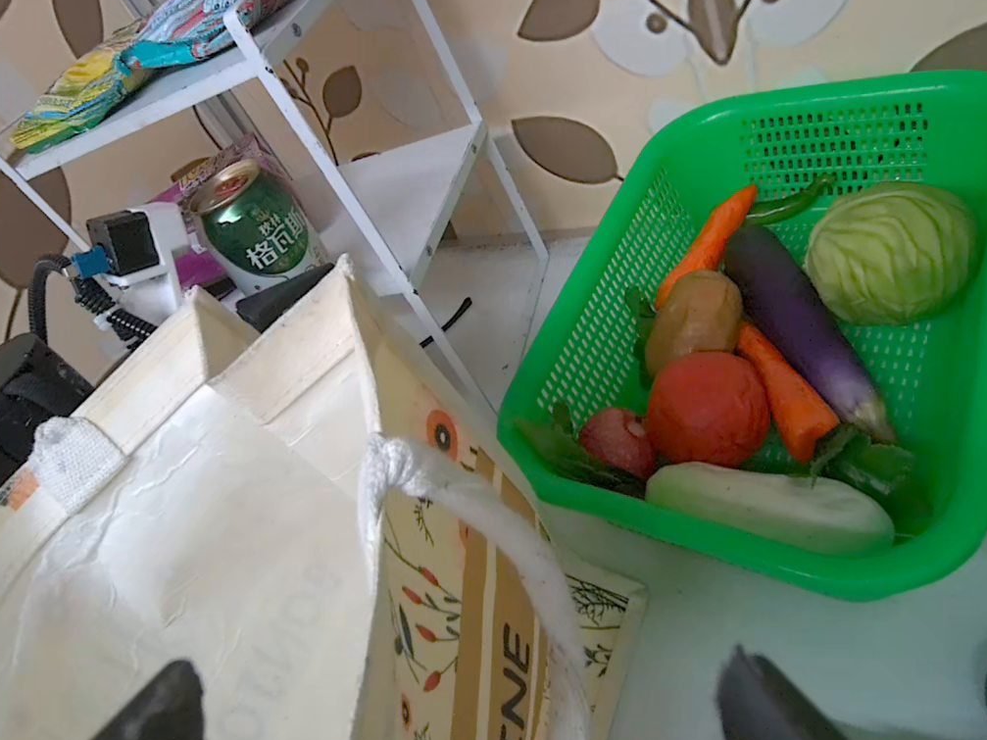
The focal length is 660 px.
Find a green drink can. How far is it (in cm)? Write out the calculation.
Position in the image: (261, 236)
Edge pixels: (213, 252), (296, 203)
Apparent span = sqrt((296 - 213)**2 + (252 - 203)**2) = 96 px
Physical span ~ 6.9 cm
Distance from the camera = focal length * physical span / apparent span = 660 * 6.9 / 96 = 47.4 cm
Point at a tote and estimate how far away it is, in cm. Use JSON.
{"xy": [274, 518], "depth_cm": 35.9}
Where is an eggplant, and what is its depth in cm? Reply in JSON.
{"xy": [784, 310], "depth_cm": 45.6}
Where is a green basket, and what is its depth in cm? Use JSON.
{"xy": [954, 130], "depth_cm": 46.4}
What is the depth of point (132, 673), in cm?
33.3
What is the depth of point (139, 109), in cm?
43.9
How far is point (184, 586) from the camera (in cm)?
34.5
